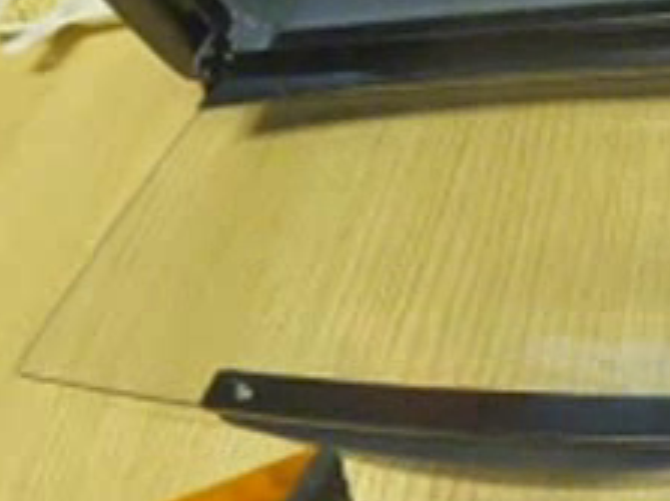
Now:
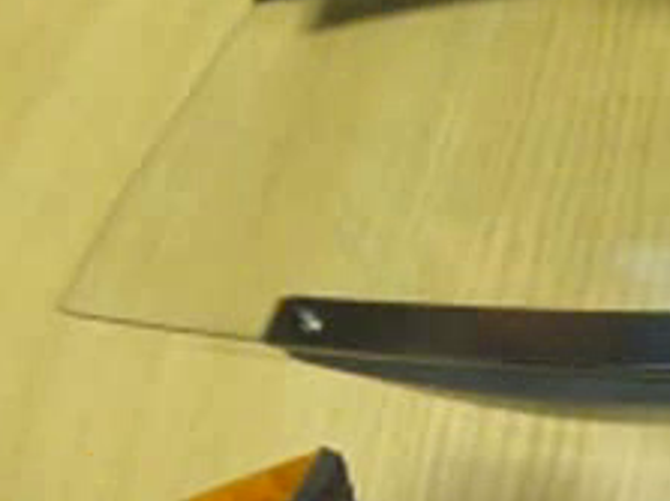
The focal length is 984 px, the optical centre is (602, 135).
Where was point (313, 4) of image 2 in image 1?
[252, 112]
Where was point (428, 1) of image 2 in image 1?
[355, 115]
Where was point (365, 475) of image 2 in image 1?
out of view
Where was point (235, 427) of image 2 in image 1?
[169, 485]
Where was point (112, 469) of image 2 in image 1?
out of view
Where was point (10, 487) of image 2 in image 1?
out of view
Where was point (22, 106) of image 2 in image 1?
out of view
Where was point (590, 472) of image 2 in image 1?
out of view
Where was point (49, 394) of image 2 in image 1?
out of view
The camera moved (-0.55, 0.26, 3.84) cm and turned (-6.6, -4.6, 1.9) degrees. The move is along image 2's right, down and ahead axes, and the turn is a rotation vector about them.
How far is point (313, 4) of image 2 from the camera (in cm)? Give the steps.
In image 1: (252, 112)
Lens distortion: too large to triangulate
Estimated depth: about 36.3 cm
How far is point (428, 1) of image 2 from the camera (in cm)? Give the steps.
In image 1: (355, 115)
Lens distortion: too large to triangulate
Estimated depth: about 34.1 cm
